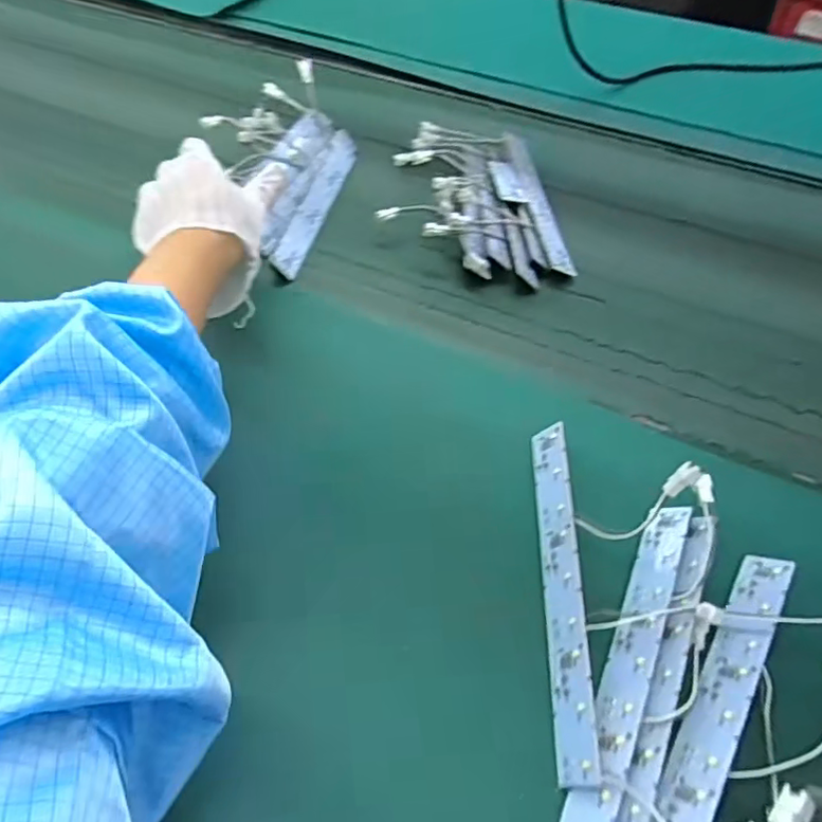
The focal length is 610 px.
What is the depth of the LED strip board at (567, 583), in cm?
33.2
